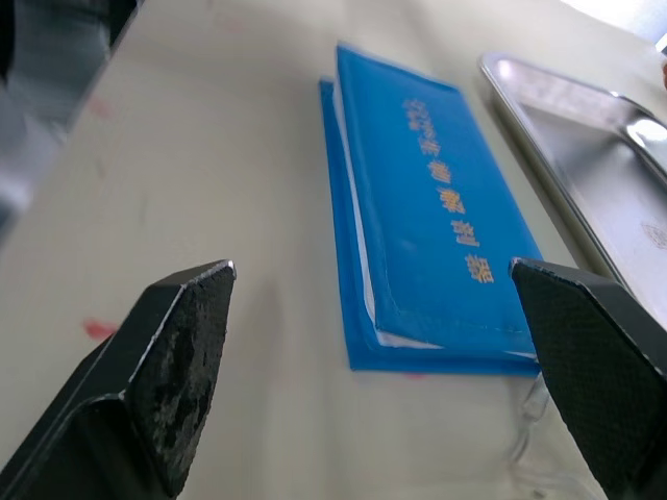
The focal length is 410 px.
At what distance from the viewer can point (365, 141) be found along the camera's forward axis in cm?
17.1

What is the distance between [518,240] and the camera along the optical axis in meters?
0.168

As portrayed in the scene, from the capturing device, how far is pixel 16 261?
0.104 m

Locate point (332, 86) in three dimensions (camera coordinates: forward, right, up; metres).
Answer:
(0.227, 0.000, 0.089)

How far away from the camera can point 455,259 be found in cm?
14.5

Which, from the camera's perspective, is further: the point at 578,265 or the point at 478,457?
the point at 578,265

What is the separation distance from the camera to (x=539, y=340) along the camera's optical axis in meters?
0.091

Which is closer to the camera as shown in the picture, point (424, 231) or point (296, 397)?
point (296, 397)

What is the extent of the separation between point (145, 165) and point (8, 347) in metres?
0.073

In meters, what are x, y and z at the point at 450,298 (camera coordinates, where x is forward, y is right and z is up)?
(0.133, 0.038, -0.017)

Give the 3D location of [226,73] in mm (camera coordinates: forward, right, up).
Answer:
(196, -52, 84)

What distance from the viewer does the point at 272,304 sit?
0.413 feet

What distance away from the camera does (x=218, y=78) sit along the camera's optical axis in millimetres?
191

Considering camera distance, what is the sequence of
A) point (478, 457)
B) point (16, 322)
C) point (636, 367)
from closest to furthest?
point (636, 367)
point (16, 322)
point (478, 457)

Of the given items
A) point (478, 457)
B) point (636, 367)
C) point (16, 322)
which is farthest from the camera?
point (478, 457)

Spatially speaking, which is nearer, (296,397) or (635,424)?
(635,424)

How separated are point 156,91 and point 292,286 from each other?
106 mm

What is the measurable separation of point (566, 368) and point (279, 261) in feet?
0.290

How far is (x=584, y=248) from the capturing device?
0.210 meters

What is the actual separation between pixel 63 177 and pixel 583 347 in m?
0.146

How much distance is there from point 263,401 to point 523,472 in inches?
3.28

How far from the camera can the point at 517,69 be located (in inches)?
12.37

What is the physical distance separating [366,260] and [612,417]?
0.259 ft
